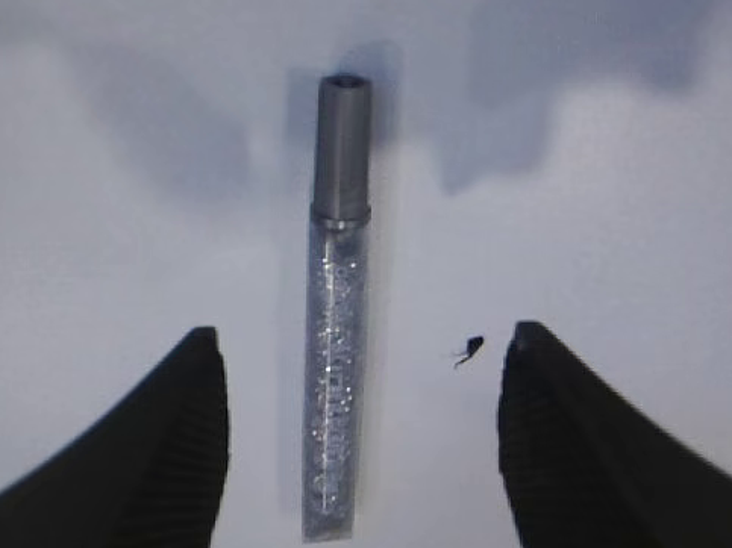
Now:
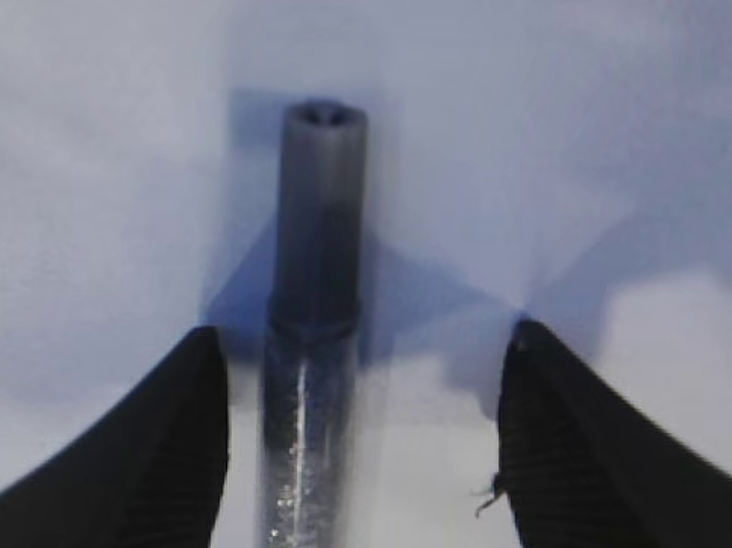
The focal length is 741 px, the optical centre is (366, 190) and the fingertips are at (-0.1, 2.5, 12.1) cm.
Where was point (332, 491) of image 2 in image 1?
[354, 336]
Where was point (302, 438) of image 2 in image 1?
[331, 294]
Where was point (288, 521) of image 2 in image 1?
[324, 357]
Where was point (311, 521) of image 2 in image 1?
[338, 356]
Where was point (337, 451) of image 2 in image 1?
[357, 307]
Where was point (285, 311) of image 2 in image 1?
[319, 210]
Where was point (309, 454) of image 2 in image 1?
[337, 307]
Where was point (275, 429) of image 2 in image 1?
[314, 289]
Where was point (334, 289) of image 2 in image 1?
[351, 194]
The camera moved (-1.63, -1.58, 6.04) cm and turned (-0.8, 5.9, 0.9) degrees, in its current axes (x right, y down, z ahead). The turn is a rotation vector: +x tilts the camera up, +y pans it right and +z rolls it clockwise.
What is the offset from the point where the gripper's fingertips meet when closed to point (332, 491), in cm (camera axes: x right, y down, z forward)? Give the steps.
Match in image 1: (354, 336)
Lens distortion: small
With the camera's turn undone = (354, 336) rotated by (0.8, -5.9, -0.9) degrees = (280, 327)
Parallax in y = 327 − 491 = -164 px
Pixels from centre = 327 − 190 = 137 px
Depth = (focal length × move down − pixels from centre × move ahead) ÷ parallax = (741 × (-1.58) − 137 × 6.04) ÷ (-164) = (-1170.78 − 827.48) ÷ (-164) = -1998.26 ÷ (-164) = 12.2 cm
Right of the camera = (x − centre x) × depth ÷ focal length = (332 − 366) × 12.2 ÷ 741 = -0.6 cm
Down from the camera = (y − centre y) × depth ÷ focal length = (491 − 190) × 12.2 ÷ 741 = 5.0 cm
Offset = (right, down, depth) − fingertips = (-0.6, 5.0, 12.2) − (-0.1, 2.5, 12.1) = (-0.5, 2.5, 0.1) cm
Between the fingers? no
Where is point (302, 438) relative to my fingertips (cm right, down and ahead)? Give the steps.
Match in image 1: (331, 294)
Lens distortion: small
With the camera's turn undone = (331, 294) rotated by (0.8, -5.9, -0.9) degrees = (256, 286)
Parallax in y = 286 − 438 = -152 px
Pixels from centre = 286 − 190 = 96 px
Depth = (focal length × move down − pixels from centre × move ahead) ÷ parallax = (741 × (-1.58) − 96 × 6.04) ÷ (-152) = (-1170.78 − 579.84) ÷ (-152) = -1750.62 ÷ (-152) = 11.5 cm
Right of the camera = (x − centre x) × depth ÷ focal length = (302 − 366) × 11.5 ÷ 741 = -1.0 cm
Down from the camera = (y − centre y) × depth ÷ focal length = (438 − 190) × 11.5 ÷ 741 = 3.8 cm
Offset = (right, down, depth) − fingertips = (-1.0, 3.8, 11.5) − (-0.1, 2.5, 12.1) = (-0.9, 1.3, -0.6) cm
Between the fingers? yes
